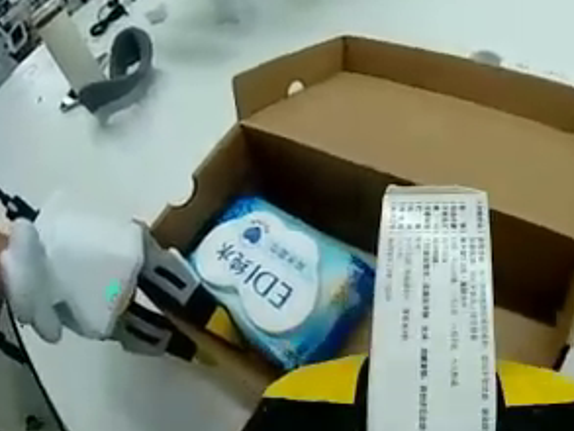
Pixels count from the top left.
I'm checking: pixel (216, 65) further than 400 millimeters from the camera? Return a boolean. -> true
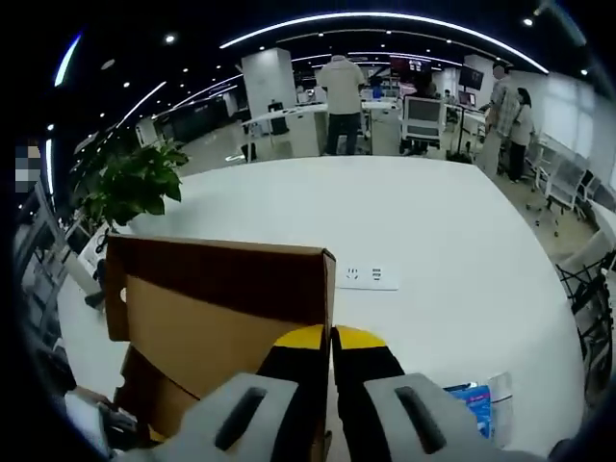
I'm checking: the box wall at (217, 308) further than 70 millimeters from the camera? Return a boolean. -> true
